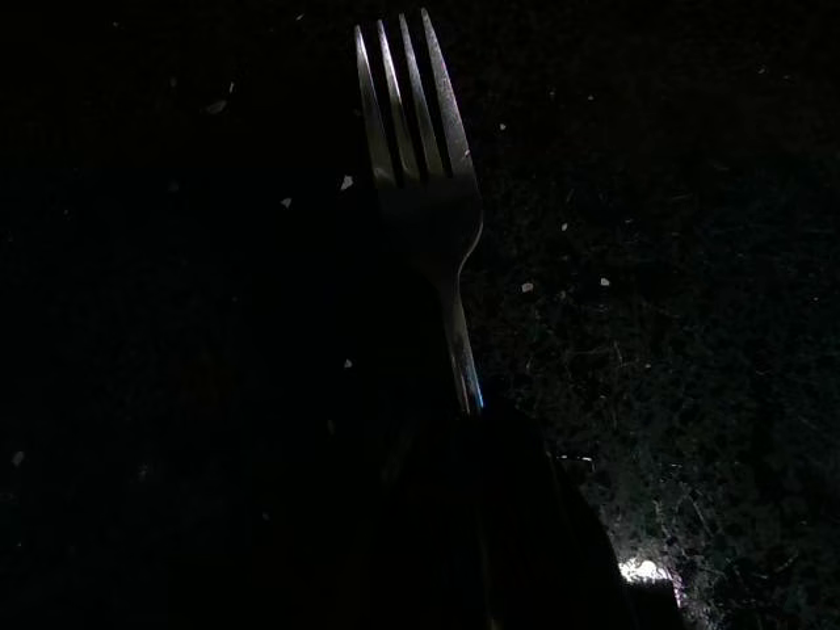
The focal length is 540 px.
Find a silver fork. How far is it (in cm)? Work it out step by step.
Location: (433, 210)
Edge pixels: (387, 226), (481, 205)
Span in the image = sqrt((481 - 387)**2 + (226 - 205)**2) = 96 px
Physical span ~ 2.1 cm
Depth = focal length * physical span / span in the image = 540 * 2.1 / 96 = 11.8 cm
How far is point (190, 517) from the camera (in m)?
0.137
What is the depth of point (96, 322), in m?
0.147
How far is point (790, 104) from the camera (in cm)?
14.9
